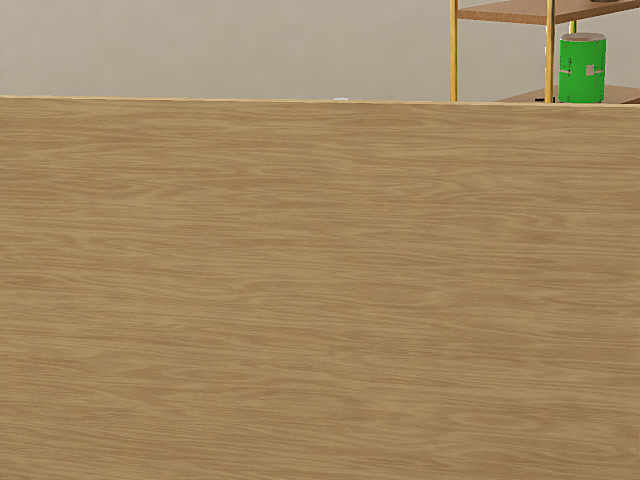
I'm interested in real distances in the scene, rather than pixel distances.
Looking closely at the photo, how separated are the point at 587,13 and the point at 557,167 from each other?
1.259ft

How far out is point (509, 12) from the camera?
177.1 cm

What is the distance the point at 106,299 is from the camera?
1.740 metres

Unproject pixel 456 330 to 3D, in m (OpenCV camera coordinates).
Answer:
(0.190, 0.126, 1.612)

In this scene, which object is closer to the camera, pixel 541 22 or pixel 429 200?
pixel 429 200

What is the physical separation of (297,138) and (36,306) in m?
0.507

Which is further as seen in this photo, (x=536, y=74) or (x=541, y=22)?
(x=536, y=74)

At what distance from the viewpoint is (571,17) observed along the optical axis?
1747mm

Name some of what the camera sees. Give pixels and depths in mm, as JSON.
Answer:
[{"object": "can", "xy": [582, 68], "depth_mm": 1868}]

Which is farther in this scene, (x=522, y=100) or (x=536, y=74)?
(x=536, y=74)

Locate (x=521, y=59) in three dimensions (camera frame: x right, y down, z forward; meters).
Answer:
(0.862, -0.772, 4.952)

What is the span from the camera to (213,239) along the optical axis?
1.664 meters

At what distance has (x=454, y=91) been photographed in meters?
1.864

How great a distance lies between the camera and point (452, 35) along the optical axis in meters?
1.837

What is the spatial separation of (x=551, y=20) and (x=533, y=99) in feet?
0.878

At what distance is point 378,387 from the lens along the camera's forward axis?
1669mm

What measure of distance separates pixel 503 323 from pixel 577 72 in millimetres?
505

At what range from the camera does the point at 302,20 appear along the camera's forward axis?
5.456m
